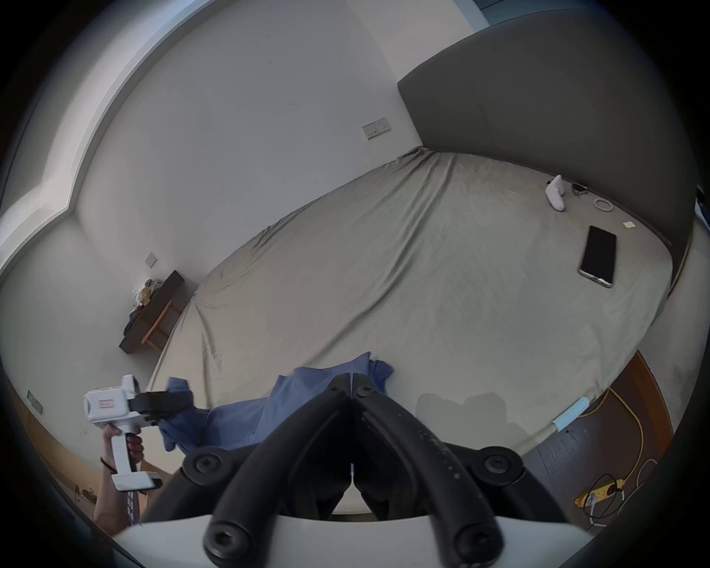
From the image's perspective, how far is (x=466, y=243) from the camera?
1.307ft

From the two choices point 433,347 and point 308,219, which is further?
point 308,219

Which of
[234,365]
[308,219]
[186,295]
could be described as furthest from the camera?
[186,295]

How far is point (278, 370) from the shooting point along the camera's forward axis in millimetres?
388

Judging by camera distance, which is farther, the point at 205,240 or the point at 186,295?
the point at 186,295

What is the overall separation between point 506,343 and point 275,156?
58.82 inches

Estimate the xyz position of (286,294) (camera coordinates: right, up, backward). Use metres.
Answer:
(-0.203, -0.029, -0.593)

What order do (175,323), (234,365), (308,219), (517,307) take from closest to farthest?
(517,307), (234,365), (308,219), (175,323)

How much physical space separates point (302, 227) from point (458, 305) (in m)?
0.871

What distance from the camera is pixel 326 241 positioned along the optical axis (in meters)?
0.729

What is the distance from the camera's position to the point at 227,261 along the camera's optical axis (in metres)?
1.406

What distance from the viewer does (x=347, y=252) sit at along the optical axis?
59.5 cm

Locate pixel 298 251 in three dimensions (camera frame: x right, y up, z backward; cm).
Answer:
(-21.7, 12.8, -78.7)

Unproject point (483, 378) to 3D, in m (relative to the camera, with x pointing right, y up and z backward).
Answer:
(0.162, -0.118, -0.216)

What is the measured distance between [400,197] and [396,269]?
402 mm

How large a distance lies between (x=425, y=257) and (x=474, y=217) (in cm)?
17.7

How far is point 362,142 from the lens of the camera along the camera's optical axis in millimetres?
1177

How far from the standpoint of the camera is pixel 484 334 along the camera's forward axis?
25.6cm

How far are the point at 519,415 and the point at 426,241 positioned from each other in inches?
15.72

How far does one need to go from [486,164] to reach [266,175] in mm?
1285

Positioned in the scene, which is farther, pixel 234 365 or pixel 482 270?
pixel 234 365

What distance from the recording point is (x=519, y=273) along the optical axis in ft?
0.936

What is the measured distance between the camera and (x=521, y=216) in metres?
0.365
